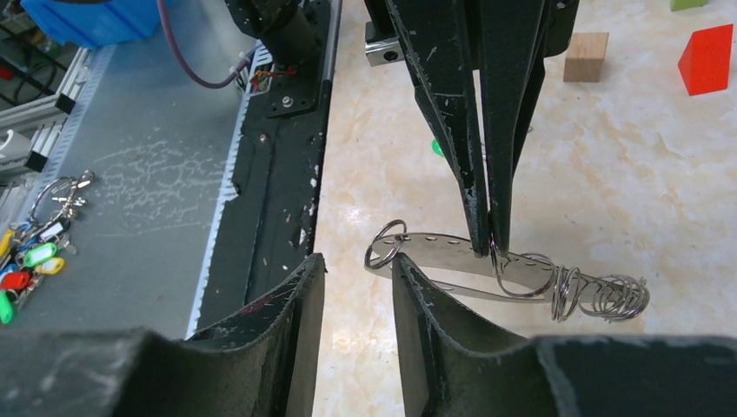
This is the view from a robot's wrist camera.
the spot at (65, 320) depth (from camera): 17.6 inches
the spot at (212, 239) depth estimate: 16.4 inches
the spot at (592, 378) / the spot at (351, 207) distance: 13.7 inches
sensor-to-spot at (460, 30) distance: 3.8 inches
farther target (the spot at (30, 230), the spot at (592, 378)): the spot at (30, 230)
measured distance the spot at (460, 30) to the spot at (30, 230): 26.7 inches
